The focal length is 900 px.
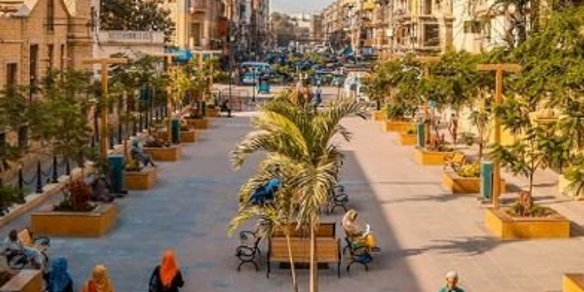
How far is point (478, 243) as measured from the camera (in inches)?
753

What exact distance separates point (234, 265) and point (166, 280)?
15.3 feet

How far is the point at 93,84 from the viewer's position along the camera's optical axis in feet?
94.1

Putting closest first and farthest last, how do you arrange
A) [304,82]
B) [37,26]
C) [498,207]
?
[498,207], [37,26], [304,82]

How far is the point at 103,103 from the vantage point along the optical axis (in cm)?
2641

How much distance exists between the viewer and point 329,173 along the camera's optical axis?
1071cm

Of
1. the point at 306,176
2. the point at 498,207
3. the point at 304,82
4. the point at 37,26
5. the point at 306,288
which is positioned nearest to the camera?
the point at 306,176

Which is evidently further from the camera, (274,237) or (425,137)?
(425,137)

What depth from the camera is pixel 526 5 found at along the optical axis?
34974 mm

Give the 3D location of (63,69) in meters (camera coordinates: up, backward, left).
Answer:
(3.18, -37.38, 9.39)

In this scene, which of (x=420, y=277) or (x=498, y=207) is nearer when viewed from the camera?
(x=420, y=277)

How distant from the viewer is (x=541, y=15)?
32.4m

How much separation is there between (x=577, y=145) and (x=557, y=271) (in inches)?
124

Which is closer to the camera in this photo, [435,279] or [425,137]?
[435,279]

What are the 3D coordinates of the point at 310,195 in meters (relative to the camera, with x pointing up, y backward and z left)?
(-0.57, -10.43, -0.22)

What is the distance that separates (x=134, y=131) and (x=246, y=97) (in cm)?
2903

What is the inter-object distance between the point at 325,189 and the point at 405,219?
38.5 ft

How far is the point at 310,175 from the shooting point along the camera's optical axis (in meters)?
10.5

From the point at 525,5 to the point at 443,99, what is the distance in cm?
509

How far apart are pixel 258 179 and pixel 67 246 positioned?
8.77m

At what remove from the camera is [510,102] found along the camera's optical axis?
21.2 metres

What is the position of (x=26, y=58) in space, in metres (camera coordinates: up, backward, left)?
(3.26, -33.79, 9.86)

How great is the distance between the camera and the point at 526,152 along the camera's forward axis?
1981 cm
